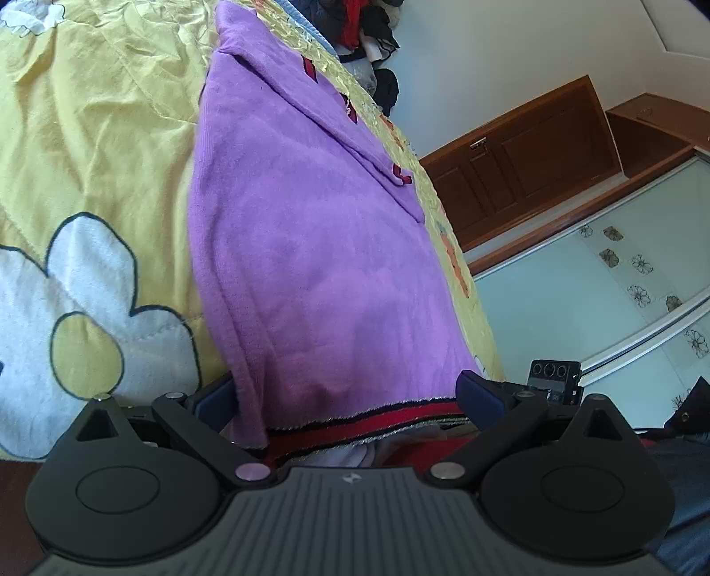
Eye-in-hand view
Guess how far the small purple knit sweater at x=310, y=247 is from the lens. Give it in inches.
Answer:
9.5
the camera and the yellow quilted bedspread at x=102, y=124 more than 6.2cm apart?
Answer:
yes
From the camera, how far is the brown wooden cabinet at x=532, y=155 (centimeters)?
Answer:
217.1
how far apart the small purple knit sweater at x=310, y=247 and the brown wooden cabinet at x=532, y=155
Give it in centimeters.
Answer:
265.0
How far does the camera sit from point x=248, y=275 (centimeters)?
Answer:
17.5
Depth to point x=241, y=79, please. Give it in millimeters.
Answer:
243
